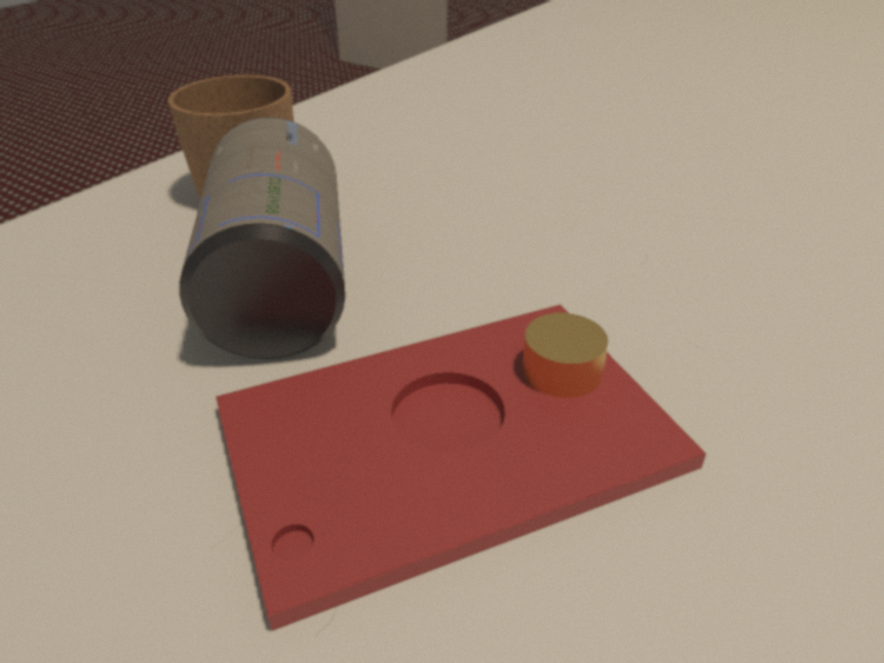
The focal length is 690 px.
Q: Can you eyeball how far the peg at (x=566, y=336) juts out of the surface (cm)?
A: 1.8
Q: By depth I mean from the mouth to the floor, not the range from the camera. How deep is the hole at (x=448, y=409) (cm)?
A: 0.6
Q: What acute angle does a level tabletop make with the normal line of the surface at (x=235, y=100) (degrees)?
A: 2
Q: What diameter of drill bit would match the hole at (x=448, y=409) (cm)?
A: 4.4
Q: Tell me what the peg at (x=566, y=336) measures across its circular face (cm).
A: 3.2
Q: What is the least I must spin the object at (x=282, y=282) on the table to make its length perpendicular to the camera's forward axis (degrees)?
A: 81
